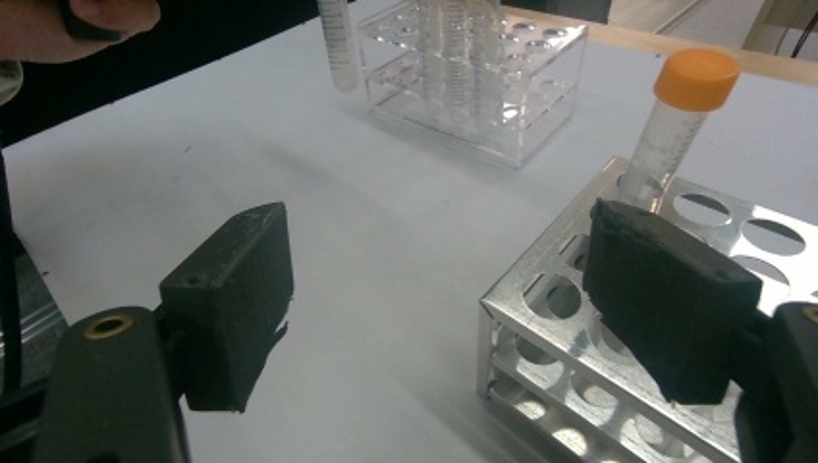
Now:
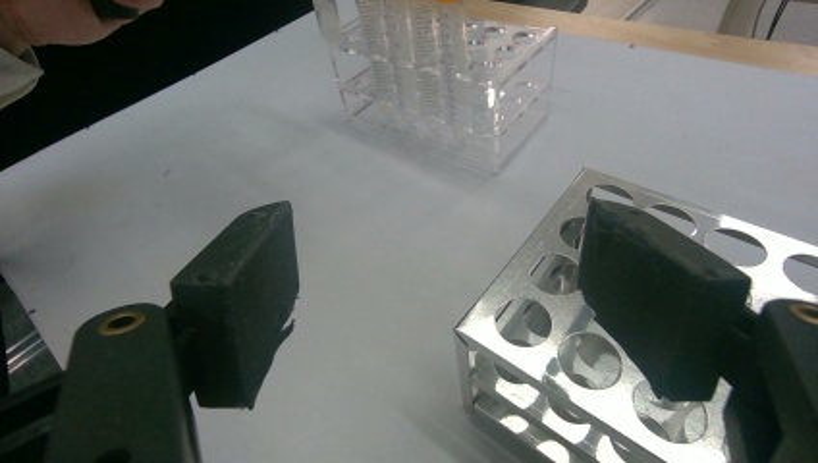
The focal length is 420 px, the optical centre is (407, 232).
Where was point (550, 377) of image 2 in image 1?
[580, 349]
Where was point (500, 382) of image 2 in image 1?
[522, 363]
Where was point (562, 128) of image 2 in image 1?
[585, 129]
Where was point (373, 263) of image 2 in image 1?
[390, 247]
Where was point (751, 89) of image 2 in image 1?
[779, 101]
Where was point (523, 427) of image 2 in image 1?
[540, 413]
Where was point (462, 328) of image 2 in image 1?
[488, 300]
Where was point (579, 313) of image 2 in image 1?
hidden
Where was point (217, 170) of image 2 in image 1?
[237, 151]
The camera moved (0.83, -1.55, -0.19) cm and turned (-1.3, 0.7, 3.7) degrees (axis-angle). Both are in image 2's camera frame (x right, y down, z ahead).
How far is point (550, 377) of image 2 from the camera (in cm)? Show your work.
Same point in image 1: (580, 349)
Lens distortion: small
With the camera's turn undone = (580, 349) rotated by (1.3, -0.7, -3.7) degrees = (580, 327)
Shift in y = 327 − 377 = -50 px
Pixels from centre = 327 − 232 = 95 px
Depth = (focal length × move down − pixels from centre × move ahead) ÷ shift = (420 × (-1.55) − 95 × (-0.19)) ÷ (-50) = (-651 − (-18.05)) ÷ (-50) = -632.95 ÷ (-50) = 12.7 cm
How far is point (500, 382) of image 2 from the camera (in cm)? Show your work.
Same point in image 1: (522, 363)
Lens distortion: small
With the camera's turn undone = (522, 363) rotated by (1.3, -0.7, -3.7) degrees = (524, 345)
Shift in y = 345 − 382 = -37 px
Pixels from centre = 345 − 232 = 113 px
Depth = (focal length × move down − pixels from centre × move ahead) ÷ shift = (420 × (-1.55) − 113 × (-0.19)) ÷ (-37) = (-651 − (-21.47)) ÷ (-37) = -629.53 ÷ (-37) = 17.0 cm
